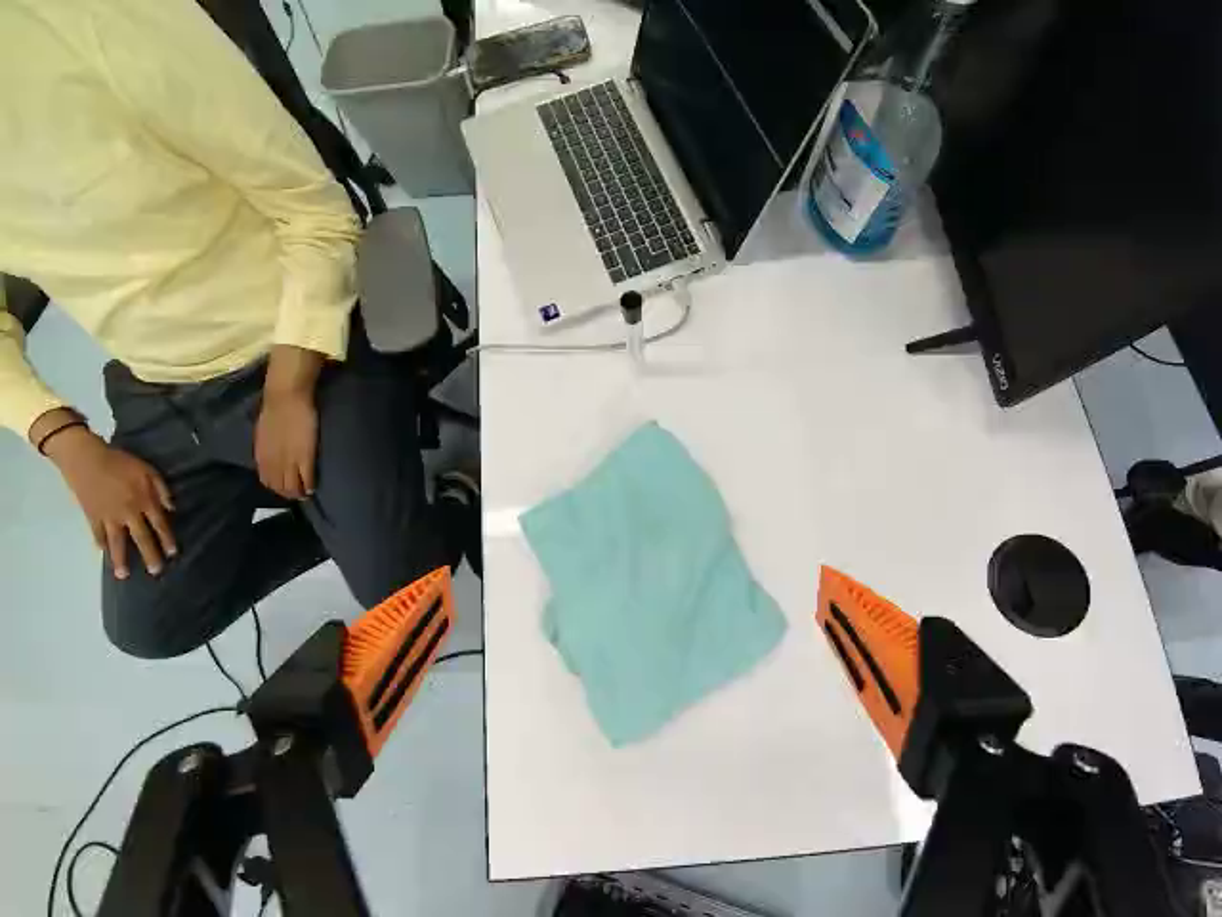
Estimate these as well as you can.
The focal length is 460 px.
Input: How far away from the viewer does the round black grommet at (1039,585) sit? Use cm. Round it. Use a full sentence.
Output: The estimated depth of the round black grommet at (1039,585) from the camera is 40 cm.
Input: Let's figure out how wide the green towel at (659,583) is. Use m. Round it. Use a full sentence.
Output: The width of the green towel at (659,583) is 0.19 m.
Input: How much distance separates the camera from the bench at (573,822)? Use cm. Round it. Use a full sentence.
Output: From where the picture was taken, the bench at (573,822) is about 38 cm away.
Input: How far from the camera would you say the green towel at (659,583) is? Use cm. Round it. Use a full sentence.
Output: The green towel at (659,583) is at a depth of 41 cm.
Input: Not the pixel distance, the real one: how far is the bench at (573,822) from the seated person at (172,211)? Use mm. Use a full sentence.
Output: distance from the bench at (573,822) to the seated person at (172,211) is roughly 765 mm
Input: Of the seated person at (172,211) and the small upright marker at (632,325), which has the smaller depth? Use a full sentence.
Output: When the seated person at (172,211) and the small upright marker at (632,325) are compared by distance to the camera, the closer is the small upright marker.
